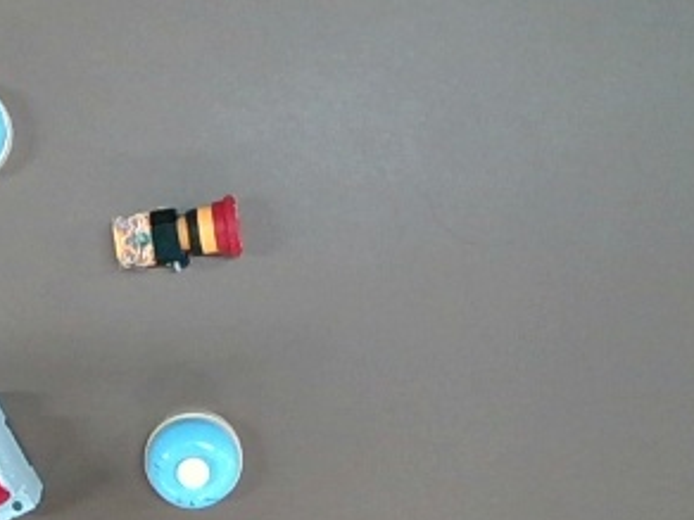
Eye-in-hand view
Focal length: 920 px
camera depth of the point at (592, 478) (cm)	63.5
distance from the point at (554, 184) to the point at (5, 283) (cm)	35.5
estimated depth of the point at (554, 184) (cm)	62.1
